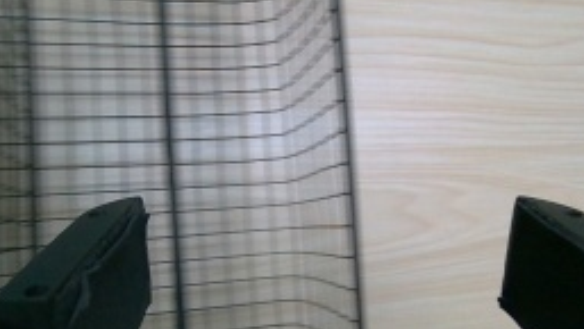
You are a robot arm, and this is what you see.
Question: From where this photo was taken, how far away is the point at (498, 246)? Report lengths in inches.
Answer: 13.9 inches

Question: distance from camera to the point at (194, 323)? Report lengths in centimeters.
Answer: 28.3 centimeters

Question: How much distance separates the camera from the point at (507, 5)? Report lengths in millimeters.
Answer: 380 millimeters

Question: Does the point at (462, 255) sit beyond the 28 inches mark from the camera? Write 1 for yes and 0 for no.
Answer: 0

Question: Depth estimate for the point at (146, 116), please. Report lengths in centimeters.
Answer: 29.1 centimeters

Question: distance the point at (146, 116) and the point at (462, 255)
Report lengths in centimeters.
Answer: 23.0 centimeters

